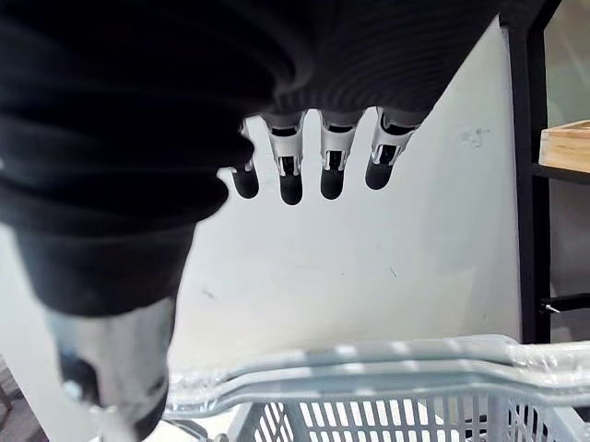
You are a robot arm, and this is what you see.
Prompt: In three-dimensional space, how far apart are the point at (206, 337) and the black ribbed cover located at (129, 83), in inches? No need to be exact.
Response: Roughly 27 in

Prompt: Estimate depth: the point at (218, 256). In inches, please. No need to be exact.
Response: Roughly 24 in

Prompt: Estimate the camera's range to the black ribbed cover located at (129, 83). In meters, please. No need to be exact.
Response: Roughly 0.04 m

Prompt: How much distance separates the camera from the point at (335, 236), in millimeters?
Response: Roughly 569 mm

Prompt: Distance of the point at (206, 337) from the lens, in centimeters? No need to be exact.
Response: Roughly 66 cm

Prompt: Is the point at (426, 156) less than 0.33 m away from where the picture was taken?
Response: No

